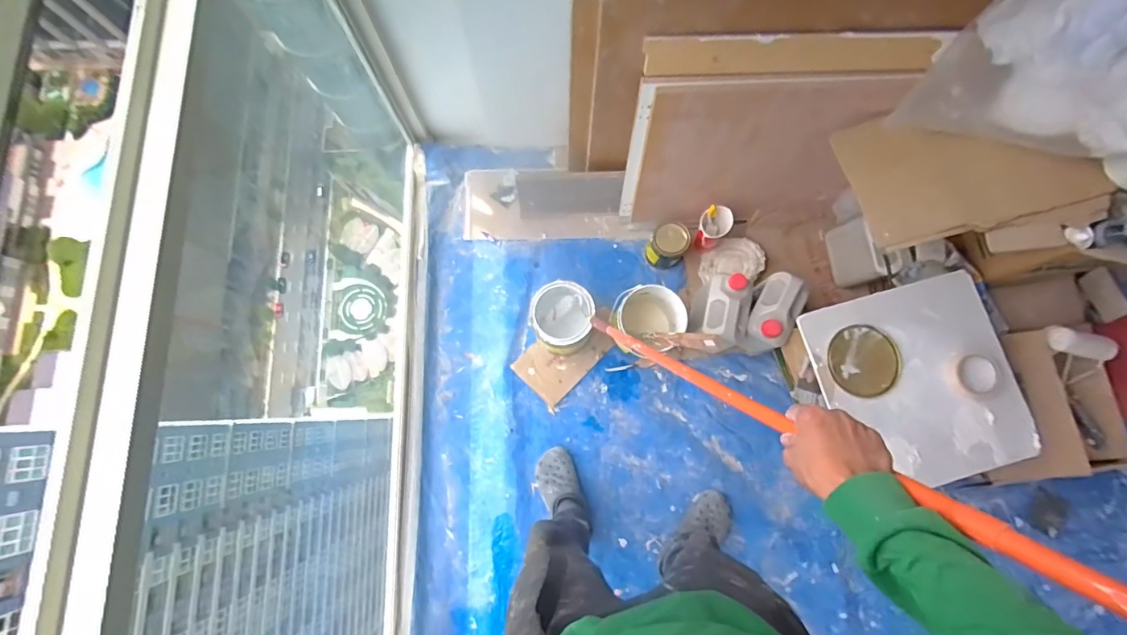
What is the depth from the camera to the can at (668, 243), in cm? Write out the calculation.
Opposite edges: (645, 246), (690, 246)
Physical size across the view ≈ 13.2 cm
Size in pixels = 690 − 645 = 45 px
Focal length ≈ 480 px
Distance from the camera = focal length × physical size / size in pixels = 480 × 13.2 / 45 = 140.8 cm
